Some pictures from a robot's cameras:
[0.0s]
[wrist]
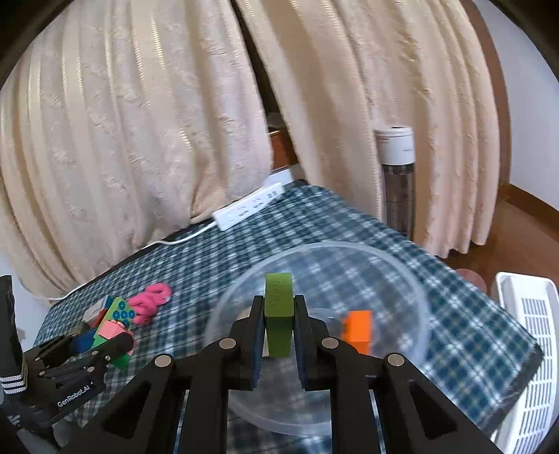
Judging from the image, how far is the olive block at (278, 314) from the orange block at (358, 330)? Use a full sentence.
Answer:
Between the olive block at (278, 314) and the orange block at (358, 330), the distance is 3.8 inches.
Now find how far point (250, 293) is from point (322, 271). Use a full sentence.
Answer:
A straight line from point (322, 271) to point (250, 293) would be 3.9 inches long.
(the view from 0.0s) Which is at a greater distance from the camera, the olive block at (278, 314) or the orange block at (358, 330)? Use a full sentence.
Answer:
For the olive block at (278, 314) versus the orange block at (358, 330), the deeper object is the orange block.
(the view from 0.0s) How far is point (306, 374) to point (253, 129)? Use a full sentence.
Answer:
In the real scene, point (306, 374) and point (253, 129) are separated by 18.5 inches, point to point.
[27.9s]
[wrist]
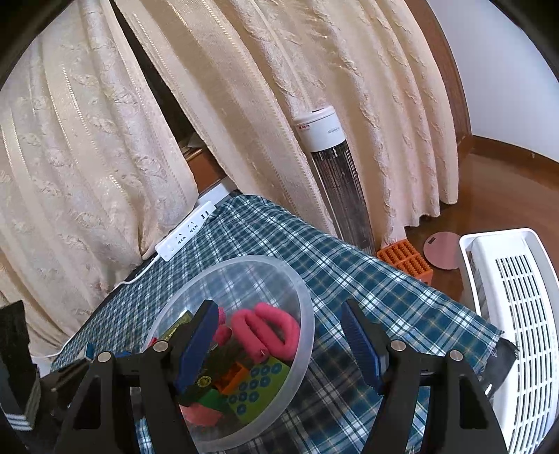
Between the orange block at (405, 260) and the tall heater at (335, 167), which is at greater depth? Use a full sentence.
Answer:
Given the orange block at (405, 260) and the tall heater at (335, 167), the farther one from the lens is the orange block.
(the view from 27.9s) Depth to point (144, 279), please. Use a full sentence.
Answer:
The picture puts point (144, 279) at a depth of 18.6 inches.
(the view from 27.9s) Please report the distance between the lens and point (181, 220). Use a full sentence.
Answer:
Point (181, 220) has a depth from the camera of 19.3 inches.
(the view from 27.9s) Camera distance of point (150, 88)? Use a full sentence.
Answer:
The range from the camera to point (150, 88) is 14.4 inches.
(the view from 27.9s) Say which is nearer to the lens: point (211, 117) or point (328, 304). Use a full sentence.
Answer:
Of the two, point (211, 117) and point (328, 304), the one nearest the camera is point (328, 304).
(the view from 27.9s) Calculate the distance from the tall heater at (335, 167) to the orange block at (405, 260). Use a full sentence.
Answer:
A string stretched from the tall heater at (335, 167) to the orange block at (405, 260) would measure 23.9 inches.
